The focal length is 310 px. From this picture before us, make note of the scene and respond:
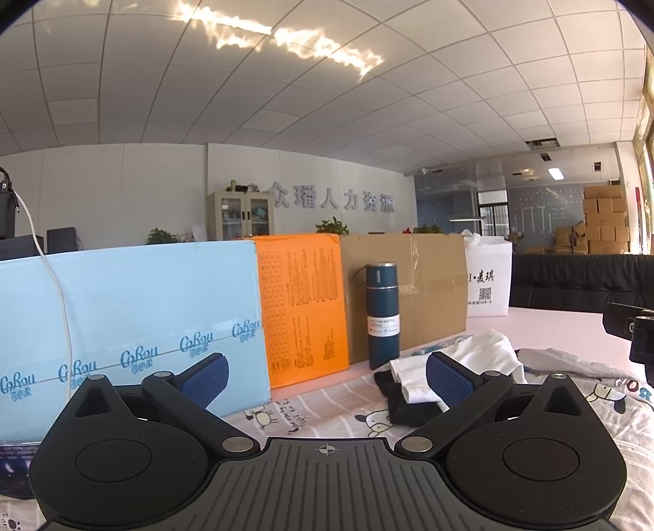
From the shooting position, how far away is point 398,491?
1.82 inches

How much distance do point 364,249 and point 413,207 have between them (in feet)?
20.470

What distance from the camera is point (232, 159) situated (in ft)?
13.137

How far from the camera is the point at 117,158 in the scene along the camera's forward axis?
304.2 cm

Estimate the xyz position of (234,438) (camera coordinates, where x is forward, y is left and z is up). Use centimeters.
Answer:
(6.3, 2.2, -3.7)

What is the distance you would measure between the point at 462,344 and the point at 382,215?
553.1cm

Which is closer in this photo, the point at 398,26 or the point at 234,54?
the point at 398,26

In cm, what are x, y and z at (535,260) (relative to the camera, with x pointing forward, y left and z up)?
(164.2, -133.7, 13.5)

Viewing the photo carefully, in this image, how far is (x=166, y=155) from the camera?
136.76 inches

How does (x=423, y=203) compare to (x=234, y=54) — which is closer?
(x=234, y=54)

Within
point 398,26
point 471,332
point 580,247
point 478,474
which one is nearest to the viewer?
point 478,474

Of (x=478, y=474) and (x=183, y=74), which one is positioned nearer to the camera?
(x=478, y=474)

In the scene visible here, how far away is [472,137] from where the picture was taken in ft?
12.923

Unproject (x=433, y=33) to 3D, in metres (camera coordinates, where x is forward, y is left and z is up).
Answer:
(1.687, -0.823, 1.938)

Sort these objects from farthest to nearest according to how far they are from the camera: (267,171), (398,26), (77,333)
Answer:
(267,171)
(398,26)
(77,333)

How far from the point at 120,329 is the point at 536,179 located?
7058mm

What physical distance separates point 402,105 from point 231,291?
3495mm

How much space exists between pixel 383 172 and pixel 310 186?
6.141 feet

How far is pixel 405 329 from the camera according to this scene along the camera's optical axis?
0.722 meters

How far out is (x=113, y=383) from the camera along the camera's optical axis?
0.291 metres

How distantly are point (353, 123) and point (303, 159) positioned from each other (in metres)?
1.329

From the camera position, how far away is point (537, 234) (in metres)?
5.488

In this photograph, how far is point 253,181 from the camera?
420.9 cm
